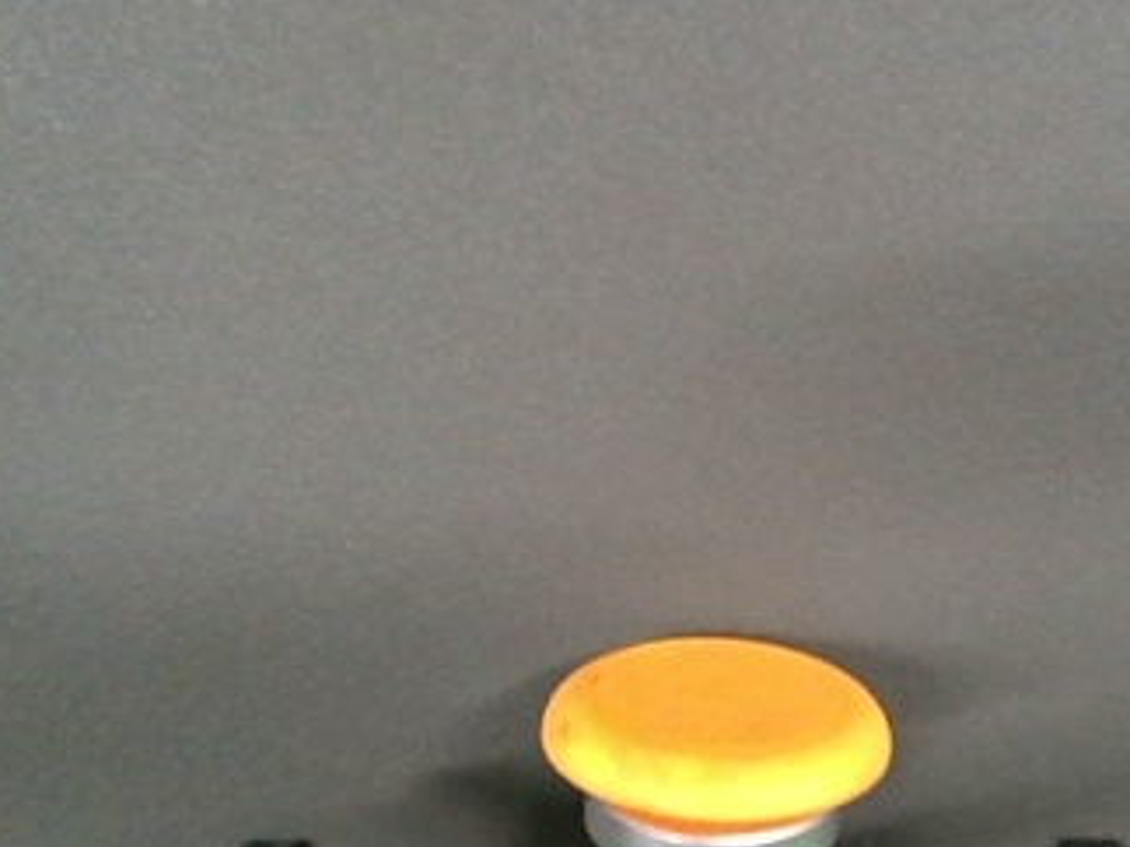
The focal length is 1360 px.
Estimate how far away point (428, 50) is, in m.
0.153
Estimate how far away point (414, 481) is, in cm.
16.3
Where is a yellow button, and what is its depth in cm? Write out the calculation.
Pixel: (704, 729)
Edge pixels: (544, 735), (890, 735)
Span in pixels = 890 - 544 = 346 px
True span ≈ 3.9 cm
Distance = focal length · true span / span in pixels = 1360 · 3.9 / 346 = 15.3 cm
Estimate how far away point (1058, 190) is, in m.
0.162
